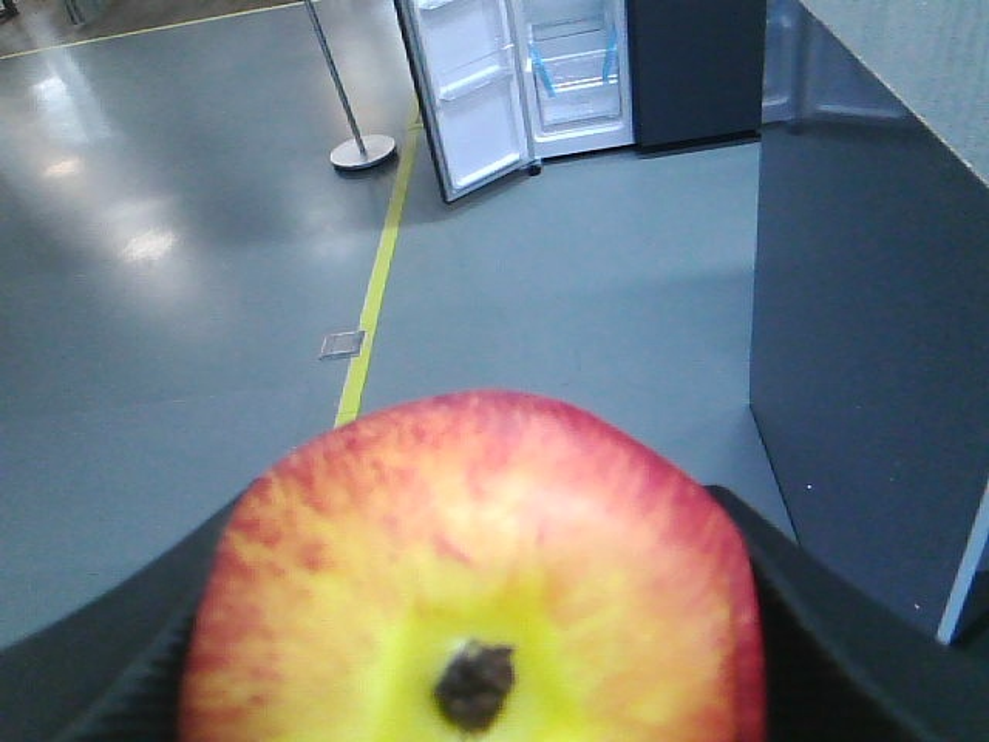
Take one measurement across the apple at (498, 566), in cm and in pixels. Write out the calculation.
Physical span ≈ 6.1 cm
Edges: (214, 566), (748, 566)
Apparent span = 748 - 214 = 534 px
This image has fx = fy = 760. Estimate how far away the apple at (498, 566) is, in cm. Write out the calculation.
Distance = focal length × physical span / apparent span = 760 × 6.1 / 534 = 8.7 cm
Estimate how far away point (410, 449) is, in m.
0.090
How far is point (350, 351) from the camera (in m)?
2.095
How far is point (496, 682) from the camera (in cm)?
7.7
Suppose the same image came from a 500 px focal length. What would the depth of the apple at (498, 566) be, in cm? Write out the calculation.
Distance = focal length × physical span / apparent span = 500 × 6.1 / 534 = 5.7 cm
